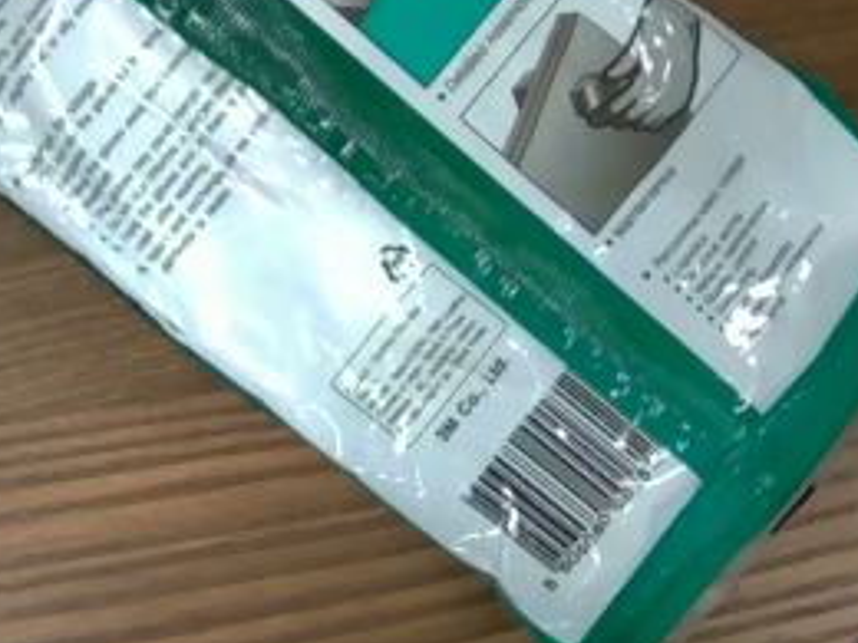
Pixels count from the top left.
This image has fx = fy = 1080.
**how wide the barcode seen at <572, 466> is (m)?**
0.036 m.

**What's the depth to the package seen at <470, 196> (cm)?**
22.2 cm.

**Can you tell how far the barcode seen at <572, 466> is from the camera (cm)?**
23.1 cm.

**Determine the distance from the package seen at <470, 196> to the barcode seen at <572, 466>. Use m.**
0.063 m.

